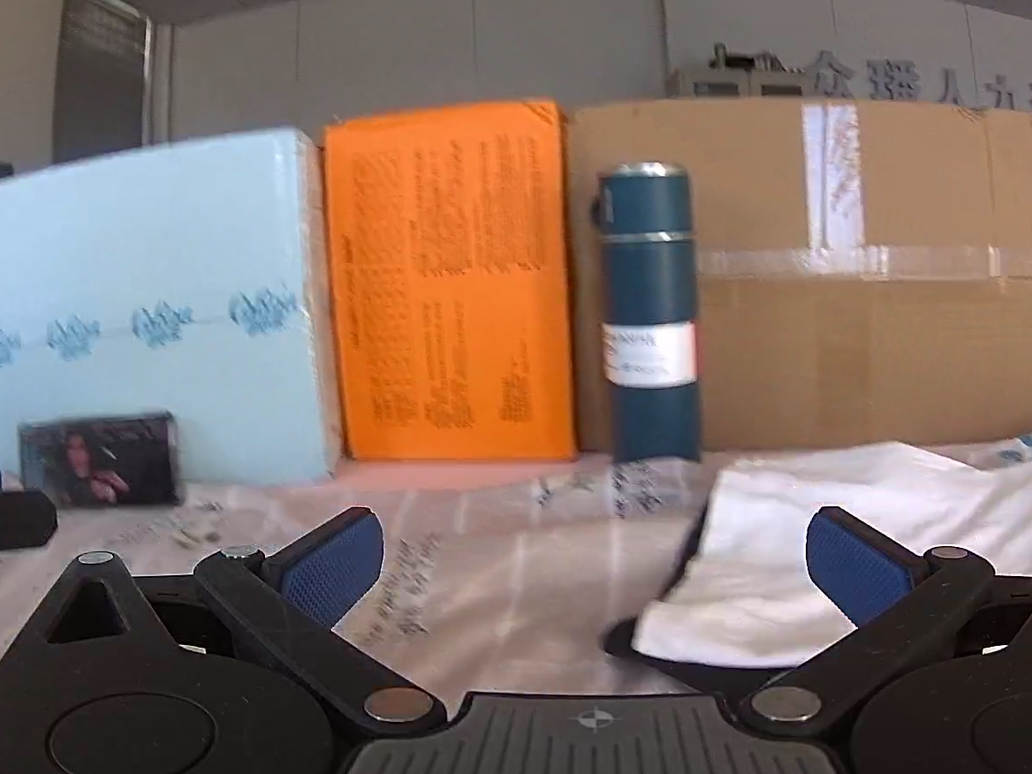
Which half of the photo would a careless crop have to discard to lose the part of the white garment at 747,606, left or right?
Right
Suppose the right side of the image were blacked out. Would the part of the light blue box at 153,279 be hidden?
No
